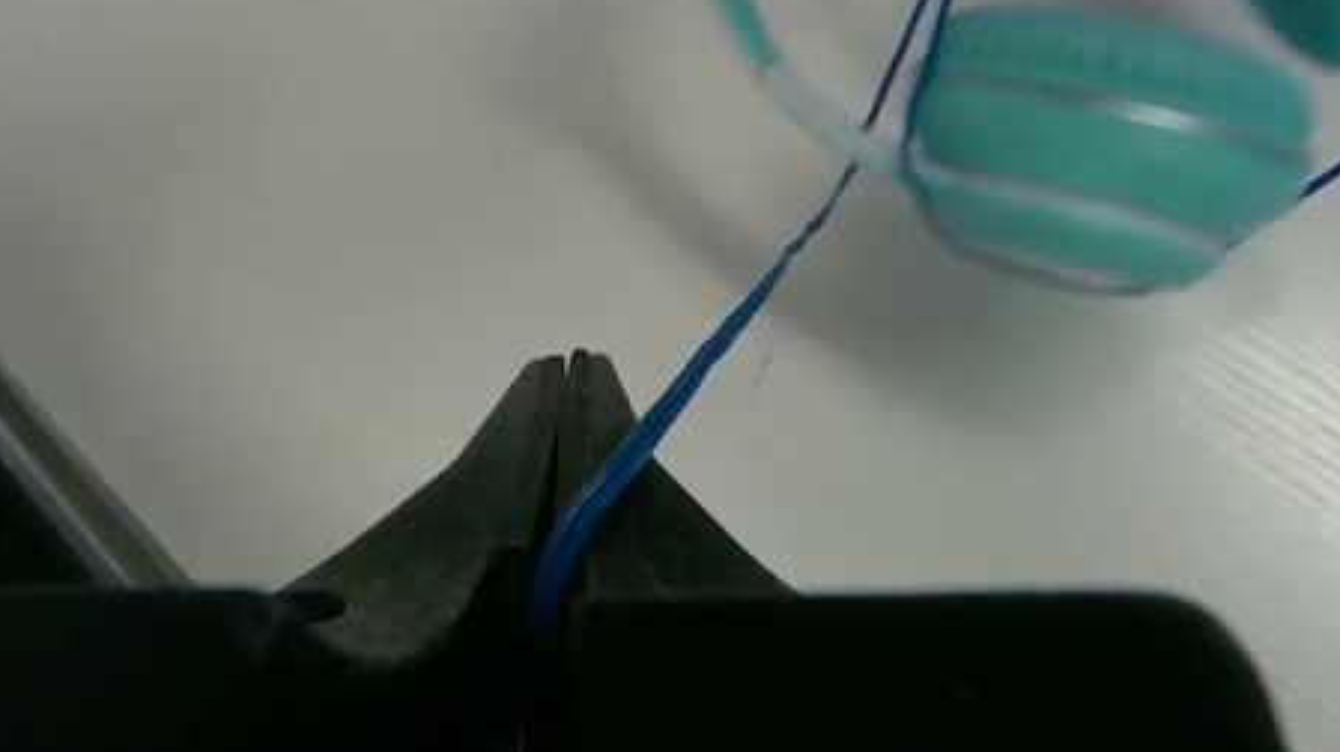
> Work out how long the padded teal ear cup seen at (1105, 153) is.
8.3 cm
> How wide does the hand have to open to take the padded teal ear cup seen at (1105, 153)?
5.7 cm
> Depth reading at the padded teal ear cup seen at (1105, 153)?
24.7 cm
